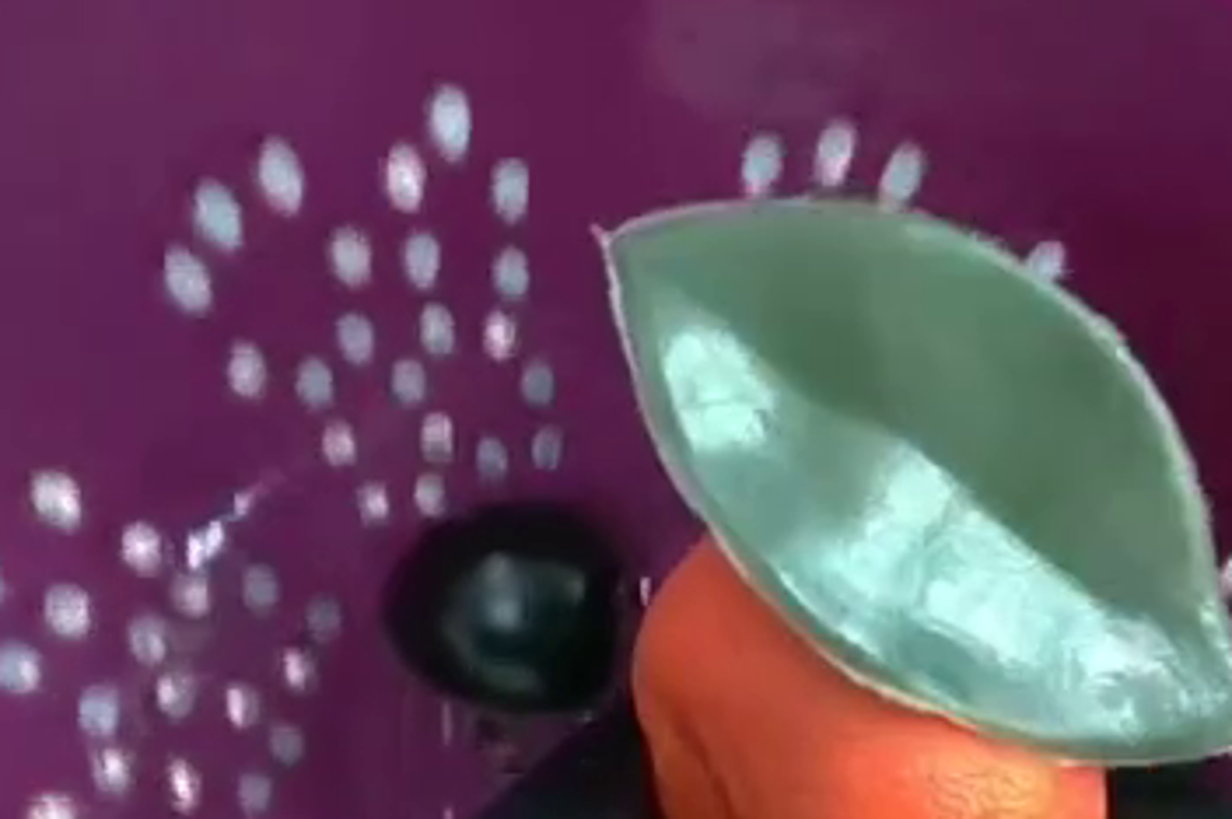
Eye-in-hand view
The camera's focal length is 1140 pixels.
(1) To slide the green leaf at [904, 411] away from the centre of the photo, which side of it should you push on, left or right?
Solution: Left
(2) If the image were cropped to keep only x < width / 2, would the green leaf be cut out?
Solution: Yes
